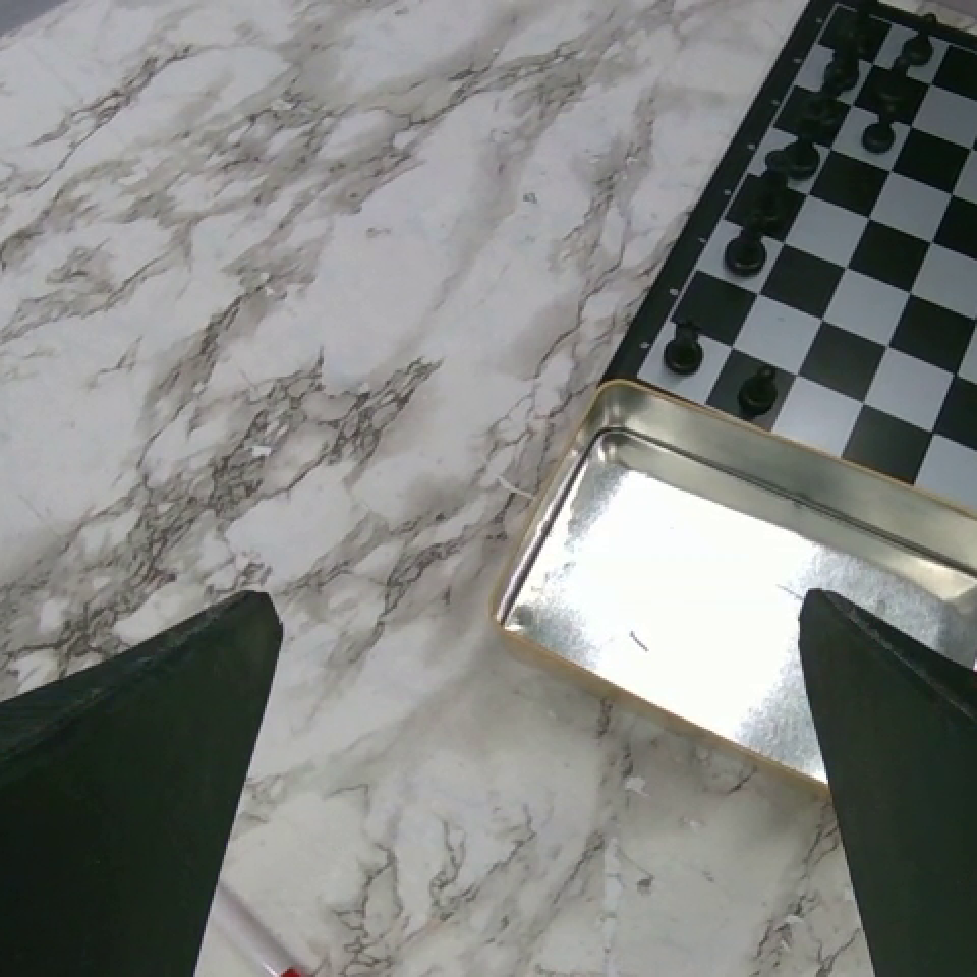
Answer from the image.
If we only count the gripper's forward direction, how far is the silver tray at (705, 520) from the fingertips (meters)? -> Looks like 0.159m.
Is the silver tray sitting left or right of the fingertips? -> Right, I think.
The board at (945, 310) — how far ahead of the fingertips along the approach axis (meters)? -> The board is 0.246m ahead.
How far must I translate sideways so my jaws align with the board (meters)? -> Roughly 0.179m right for the board.
